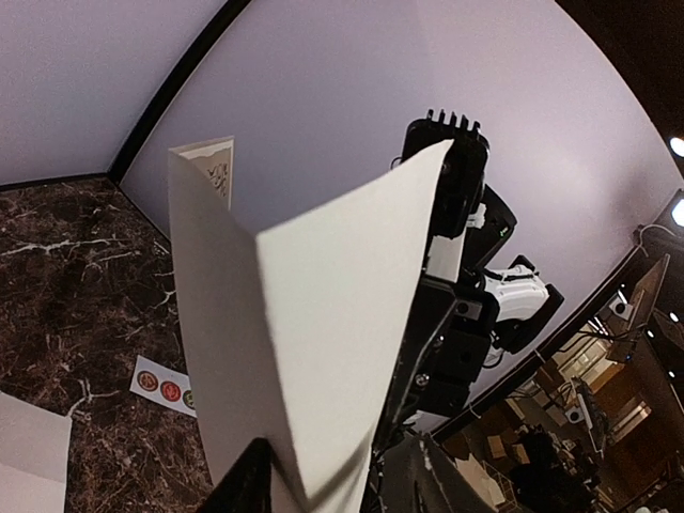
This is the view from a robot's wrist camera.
Of the pair the surface at (438,404) and the surface at (200,35), the one farther out is the surface at (200,35).
Comparing how far the surface at (110,57) and the surface at (40,429) are from the camera, the farther is the surface at (110,57).
A straight line from the surface at (631,394) to the surface at (200,35) would be 579.6 cm long.
The picture puts the surface at (439,270) at a depth of 18.3 cm.
The surface at (631,394) appears at a camera distance of 363.1 cm.
